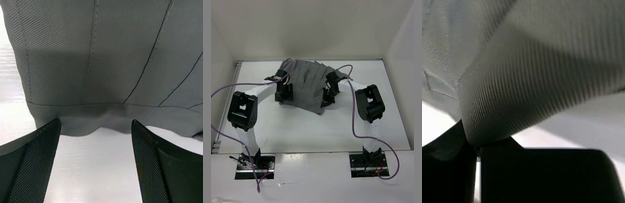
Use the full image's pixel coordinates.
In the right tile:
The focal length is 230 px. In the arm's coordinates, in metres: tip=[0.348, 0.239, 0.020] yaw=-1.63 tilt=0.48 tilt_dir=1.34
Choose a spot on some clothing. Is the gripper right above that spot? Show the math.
Clothing: pixel (549, 68)
Spot straight below the gripper: (486, 99)
Error right in the image ≈ 0.038 m
Error up in the image ≈ 0.060 m
Image right, in the arm's axes = (cos(yaw), sin(yaw)) = (cos(-1.63), sin(-1.63)) = (-0.059, -0.998)
Image up, in the arm's axes = (-sin(yaw), cos(yaw)) = (0.998, -0.059)
Move = error right × image right + error up × image up = 0.038 × (-0.059, -0.998) + 0.060 × (0.998, -0.059) = (0.058, -0.041) m
New position = tip + move = (0.348, 0.239) + (0.058, -0.041) = (0.406, 0.198) m
Length of the move = √(0.058² + (-0.041)²) = 0.071 m
Lined up (within 0.02 m)? 0.071 ≥ 0.02, so no
